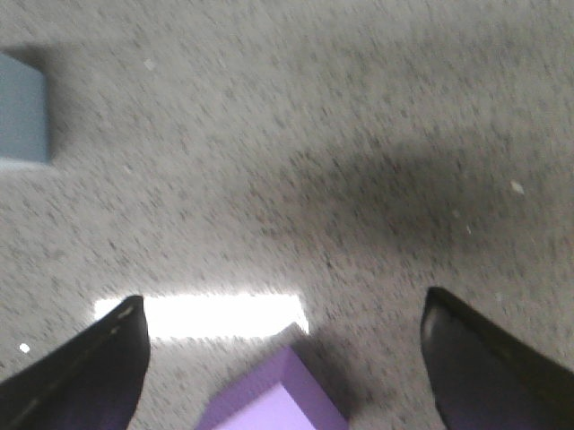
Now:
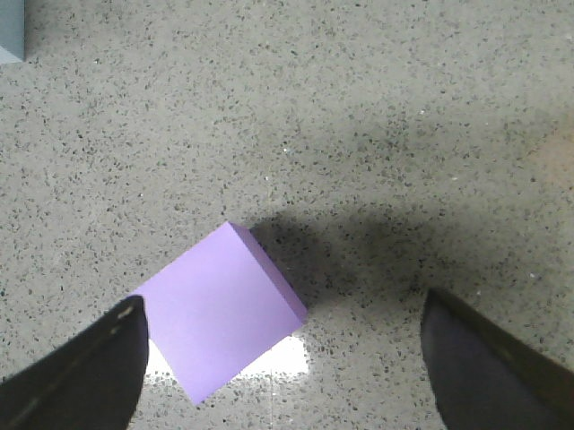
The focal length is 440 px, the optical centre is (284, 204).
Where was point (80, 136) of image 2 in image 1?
[113, 248]
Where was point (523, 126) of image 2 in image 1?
[570, 249]
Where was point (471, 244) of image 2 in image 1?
hidden
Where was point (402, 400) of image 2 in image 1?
out of view
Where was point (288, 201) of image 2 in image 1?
[331, 319]
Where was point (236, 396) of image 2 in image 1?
out of view
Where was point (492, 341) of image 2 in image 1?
on the gripper
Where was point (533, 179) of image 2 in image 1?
out of view
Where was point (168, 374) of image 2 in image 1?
out of view
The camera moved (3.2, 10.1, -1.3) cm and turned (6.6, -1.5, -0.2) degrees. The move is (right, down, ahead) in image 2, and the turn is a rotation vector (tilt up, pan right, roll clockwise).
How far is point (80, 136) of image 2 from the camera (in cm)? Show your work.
Match in image 1: (113, 248)
Lens distortion: small
Corrected for the turn = (113, 248) rotated by (-6.6, 1.5, 0.2) degrees = (123, 299)
Shift in y = 299 − 136 = 163 px
Pixels from centre = 299 − 204 = 95 px
Depth = (focal length × move down − pixels from centre × move ahead) ÷ shift = (440 × 10.1 − 95 × (-1.3)) ÷ 163 = (4444 − (-123.5)) ÷ 163 = 4567.5 ÷ 163 = 28.0 cm
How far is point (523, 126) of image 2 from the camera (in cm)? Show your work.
Match in image 1: (570, 249)
Lens distortion: small
Corrected for the turn = (570, 249) rotated by (-6.6, 1.5, 0.2) degrees = (592, 303)
Shift in y = 303 − 126 = 177 px
Pixels from centre = 303 − 204 = 99 px
Depth = (focal length × move down − pixels from centre × move ahead) ÷ shift = (440 × 10.1 − 99 × (-1.3)) ÷ 177 = (4444 − (-128.7)) ÷ 177 = 4572.7 ÷ 177 = 25.8 cm
